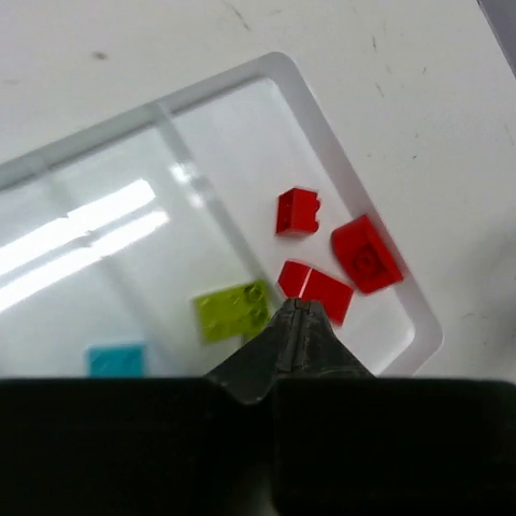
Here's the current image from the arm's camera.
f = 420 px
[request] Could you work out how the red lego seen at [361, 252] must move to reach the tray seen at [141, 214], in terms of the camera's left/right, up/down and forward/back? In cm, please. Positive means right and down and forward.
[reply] (-15.2, -2.4, -5.7)
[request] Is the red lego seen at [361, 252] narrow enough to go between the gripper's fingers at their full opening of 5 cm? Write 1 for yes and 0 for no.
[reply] 1
